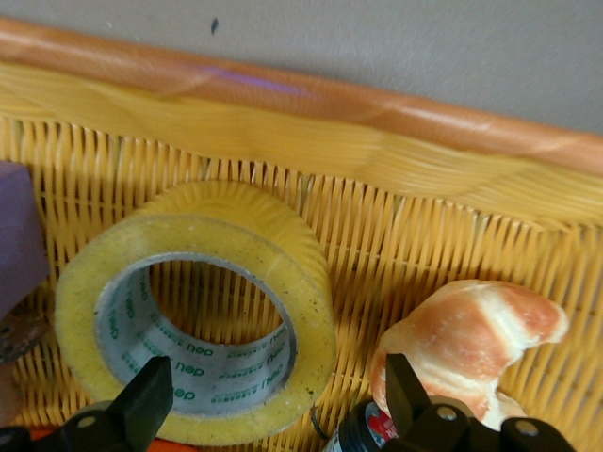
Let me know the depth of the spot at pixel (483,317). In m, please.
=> 0.154
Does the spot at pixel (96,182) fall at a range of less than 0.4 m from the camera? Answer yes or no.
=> Yes.
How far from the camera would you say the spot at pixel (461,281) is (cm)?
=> 16.9
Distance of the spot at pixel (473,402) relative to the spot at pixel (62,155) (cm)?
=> 21.6
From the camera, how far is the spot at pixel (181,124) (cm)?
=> 13.0
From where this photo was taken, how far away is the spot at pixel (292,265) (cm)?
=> 13.5
